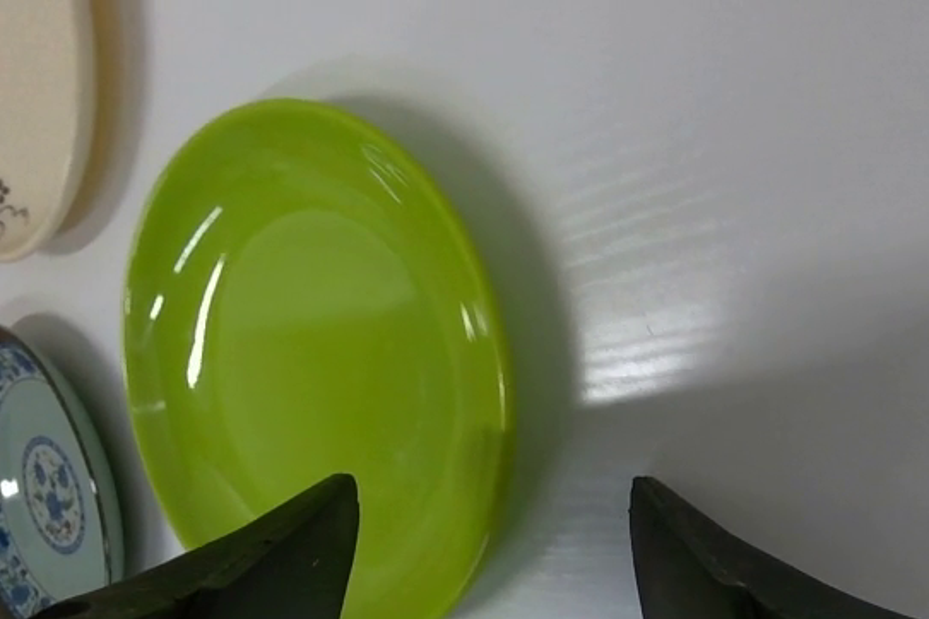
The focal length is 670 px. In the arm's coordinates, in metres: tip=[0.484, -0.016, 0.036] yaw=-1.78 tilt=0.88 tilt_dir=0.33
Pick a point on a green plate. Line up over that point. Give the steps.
Green plate: at (315, 334)
Where the gripper would land: (502, 487)
Error right in the picture ≈ -0.067 m
Error up in the picture ≈ 0.033 m
Picture right, in the arm's axes = (cos(yaw), sin(yaw)) = (cos(-1.78), sin(-1.78)) = (-0.208, -0.978)
Picture up, in the arm's axes = (-sin(yaw), cos(yaw)) = (0.978, -0.208)
Move = error right × picture right + error up × picture up = -0.067 × (-0.208, -0.978) + 0.033 × (0.978, -0.208) = (0.046, 0.059) m
Goal = tip + move = (0.484, -0.016) + (0.046, 0.059) = (0.530, 0.043) m
Length of the move = √(0.046² + 0.059²) = 0.075 m
Already lined up (within 0.02 m)? 0.075 ≥ 0.02, so no
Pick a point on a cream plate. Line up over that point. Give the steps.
Cream plate: at (26, 60)
Where the gripper would land: (502, 487)
Error right in the picture ≈ -0.216 m
Error up in the picture ≈ 0.132 m
Picture right, in the arm's axes = (cos(yaw), sin(yaw)) = (cos(-1.78), sin(-1.78)) = (-0.208, -0.978)
Picture up, in the arm's axes = (-sin(yaw), cos(yaw)) = (0.978, -0.208)
Move = error right × picture right + error up × picture up = -0.216 × (-0.208, -0.978) + 0.132 × (0.978, -0.208) = (0.174, 0.184) m
Goal = tip + move = (0.484, -0.016) + (0.174, 0.184) = (0.658, 0.168) m
Length of the move = √(0.174² + 0.184²) = 0.253 m
Already lined up (within 0.02 m)? 0.253 ≥ 0.02, so no
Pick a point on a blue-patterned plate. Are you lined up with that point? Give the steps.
Blue-patterned plate: at (36, 520)
Where the gripper would land: (502, 487)
Error right in the picture ≈ -0.265 m
Error up in the picture ≈ -0.057 m
Picture right, in the arm's axes = (cos(yaw), sin(yaw)) = (cos(-1.78), sin(-1.78)) = (-0.208, -0.978)
Picture up, in the arm's axes = (-sin(yaw), cos(yaw)) = (0.978, -0.208)
Move = error right × picture right + error up × picture up = -0.265 × (-0.208, -0.978) + (-0.057) × (0.978, -0.208) = (-0.001, 0.271) m
Goal = tip + move = (0.484, -0.016) + (-0.001, 0.271) = (0.483, 0.255) m
Length of the move = √((-0.001)² + 0.271²) = 0.271 m
Lined up (within 0.02 m)? 0.271 ≥ 0.02, so no
